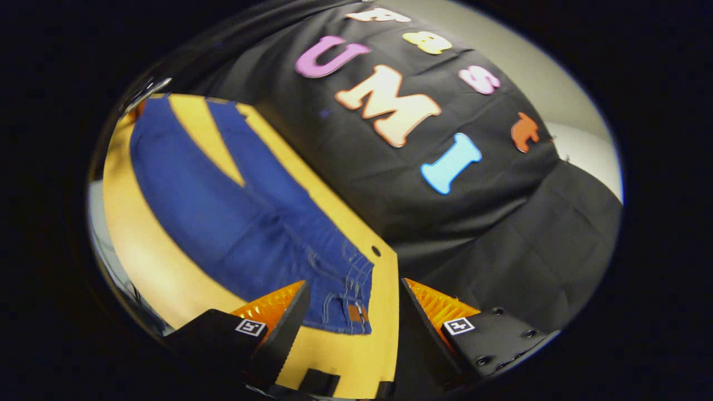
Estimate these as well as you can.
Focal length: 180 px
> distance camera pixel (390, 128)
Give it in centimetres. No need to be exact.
60
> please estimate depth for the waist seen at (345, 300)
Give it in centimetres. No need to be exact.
40
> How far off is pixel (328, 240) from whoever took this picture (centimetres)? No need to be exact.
51
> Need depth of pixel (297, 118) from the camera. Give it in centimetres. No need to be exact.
61
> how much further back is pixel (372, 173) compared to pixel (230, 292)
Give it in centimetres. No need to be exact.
49
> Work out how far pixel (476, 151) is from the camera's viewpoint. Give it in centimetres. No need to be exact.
61
